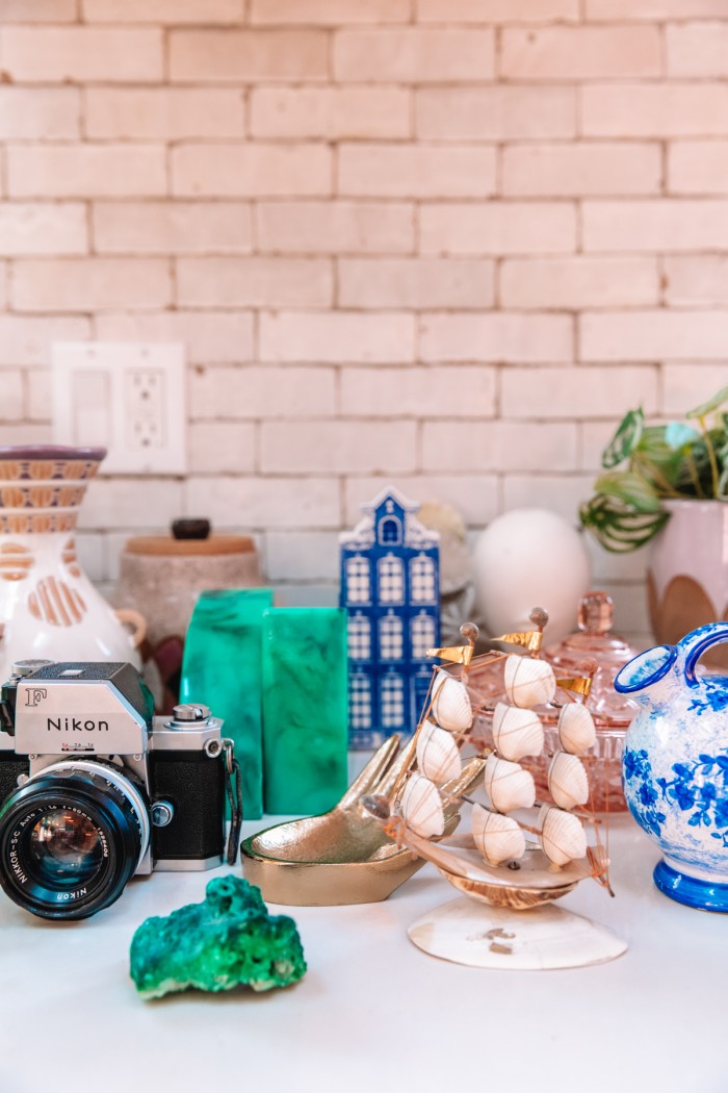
Q1. What does the shell sailboat model measure lengthwise?
A1. 0.167m.

Q2. Judging by the image, how wide do you think the blue and white ceramic house is?
A2. 0.058m.

Q3. ok so the gold ceramic dish and the stone jar with lid, which one is further away from the camera in this shot
A3. The stone jar with lid.

Q4. Width of the stone jar with lid please.
A4. 0.110m.

Q5. Planning a pinch grasp on the shell sailboat model: how wide is it?
A5. 0.100m.

